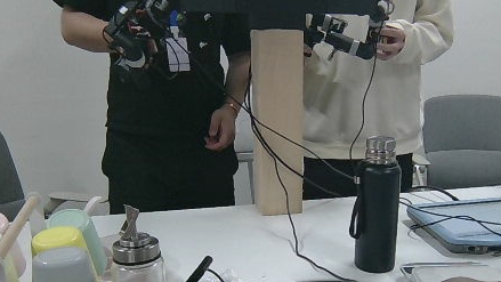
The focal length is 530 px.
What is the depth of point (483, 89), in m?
2.744
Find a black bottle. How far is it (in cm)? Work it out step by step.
Location: (374, 217)
Edge pixels: (370, 271), (380, 136)
Apparent size = √((380 - 370)² + (271 - 136)²) = 135 px
Physical size ≈ 22.7 cm
Depth = focal length × physical size / apparent size = 530 × 22.7 / 135 = 89.1 cm
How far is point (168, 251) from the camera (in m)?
0.986
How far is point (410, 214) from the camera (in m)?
1.134
